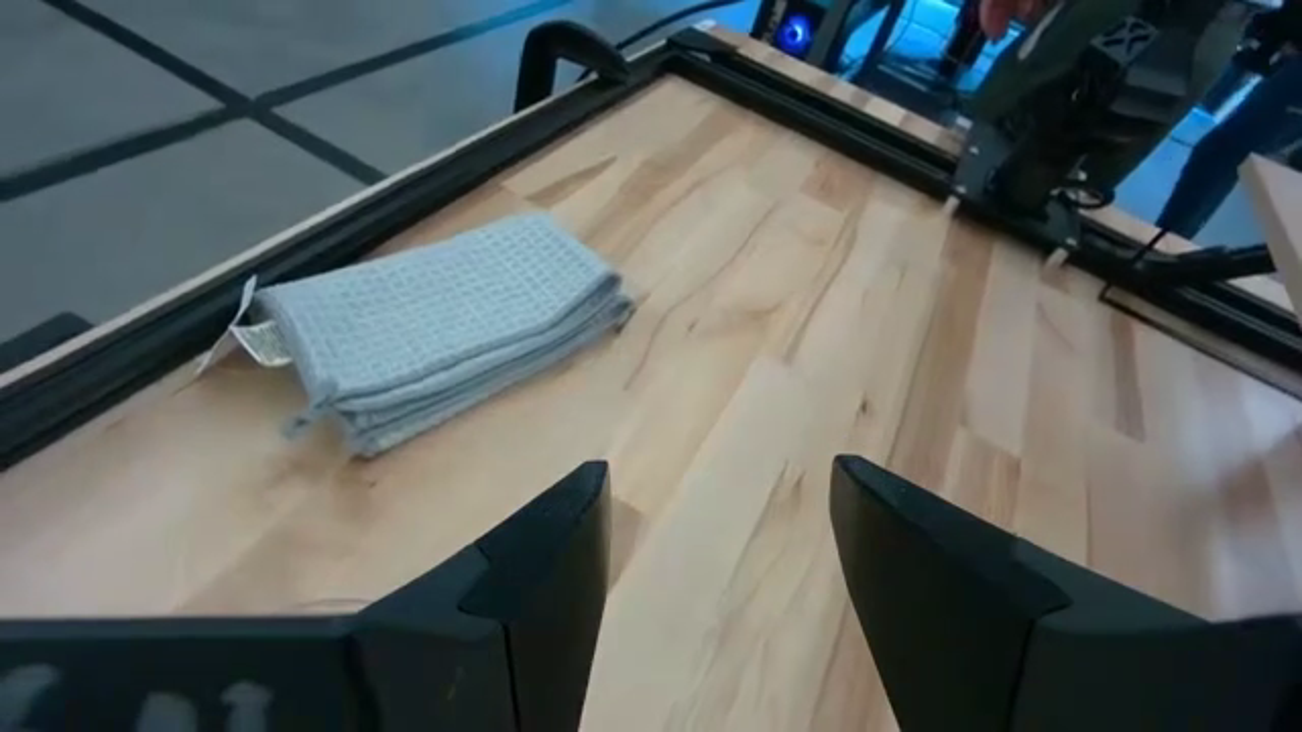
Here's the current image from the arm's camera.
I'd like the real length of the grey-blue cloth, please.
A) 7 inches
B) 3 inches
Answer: A
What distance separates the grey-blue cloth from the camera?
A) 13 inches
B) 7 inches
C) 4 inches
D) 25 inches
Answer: A
